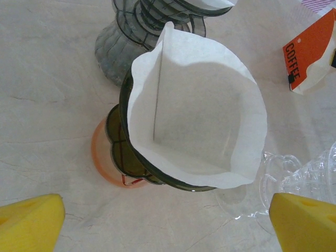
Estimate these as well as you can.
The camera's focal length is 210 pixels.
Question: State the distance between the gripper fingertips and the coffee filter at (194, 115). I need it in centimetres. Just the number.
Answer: 10.3

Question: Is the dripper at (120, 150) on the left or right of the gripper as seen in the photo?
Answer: left

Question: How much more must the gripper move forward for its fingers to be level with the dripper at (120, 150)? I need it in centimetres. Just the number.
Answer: 9.3

